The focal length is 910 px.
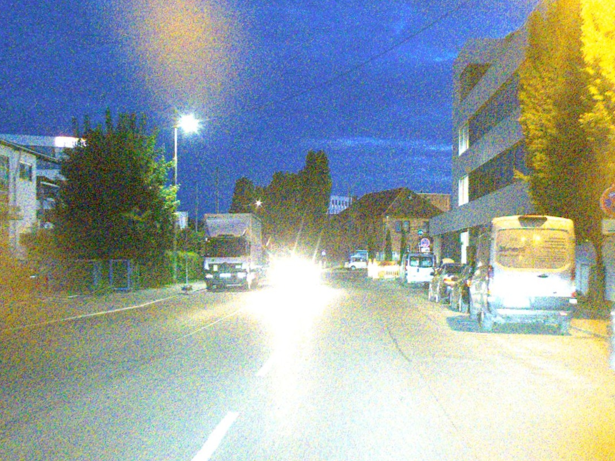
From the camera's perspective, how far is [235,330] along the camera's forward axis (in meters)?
19.8

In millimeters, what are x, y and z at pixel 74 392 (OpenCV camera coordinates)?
(-2692, 1800, 10782)

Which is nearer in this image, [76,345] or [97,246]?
[76,345]

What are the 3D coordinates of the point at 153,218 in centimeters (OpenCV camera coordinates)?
(-837, -60, 5054)

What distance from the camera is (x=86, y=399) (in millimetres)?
10175

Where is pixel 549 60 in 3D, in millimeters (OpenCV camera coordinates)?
(7500, -5032, 28008)

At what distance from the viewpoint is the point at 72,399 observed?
10.2m

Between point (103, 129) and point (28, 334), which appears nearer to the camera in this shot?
point (28, 334)

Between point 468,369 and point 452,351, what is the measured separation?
2566mm

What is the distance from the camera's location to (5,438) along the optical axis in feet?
26.4

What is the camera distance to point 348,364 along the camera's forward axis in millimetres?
13244

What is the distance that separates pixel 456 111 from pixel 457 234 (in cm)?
849

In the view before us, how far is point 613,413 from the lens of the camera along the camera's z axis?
9.08 metres

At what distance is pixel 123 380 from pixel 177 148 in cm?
4503

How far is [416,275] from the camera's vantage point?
5206 cm

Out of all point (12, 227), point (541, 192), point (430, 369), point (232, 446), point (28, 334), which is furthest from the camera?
point (12, 227)

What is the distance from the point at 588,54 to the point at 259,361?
1247cm

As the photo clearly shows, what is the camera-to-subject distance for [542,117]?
92.6 feet

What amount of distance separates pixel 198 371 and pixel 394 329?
830cm

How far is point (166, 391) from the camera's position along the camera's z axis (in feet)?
35.1

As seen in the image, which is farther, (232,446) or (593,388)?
(593,388)

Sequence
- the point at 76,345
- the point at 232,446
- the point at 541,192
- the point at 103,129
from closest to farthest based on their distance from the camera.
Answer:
the point at 232,446
the point at 76,345
the point at 541,192
the point at 103,129

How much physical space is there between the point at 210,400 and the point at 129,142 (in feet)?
136
